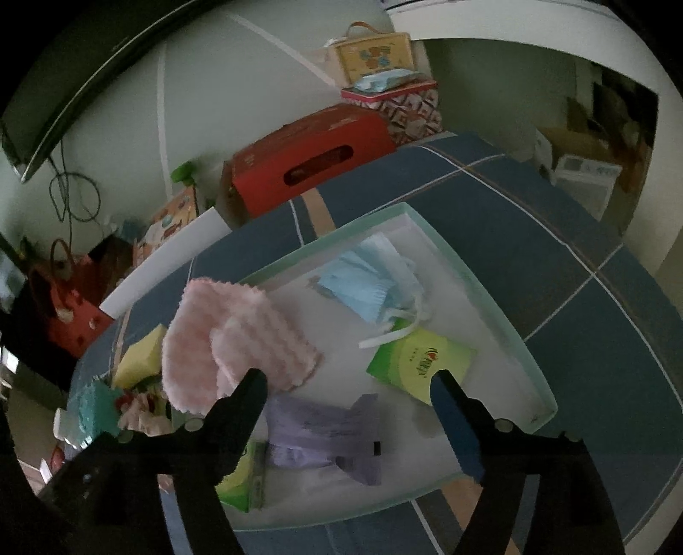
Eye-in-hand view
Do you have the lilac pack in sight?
yep

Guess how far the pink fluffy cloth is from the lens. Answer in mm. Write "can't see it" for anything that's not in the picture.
193 millimeters

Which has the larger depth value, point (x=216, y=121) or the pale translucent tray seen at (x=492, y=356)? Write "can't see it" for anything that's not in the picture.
point (x=216, y=121)

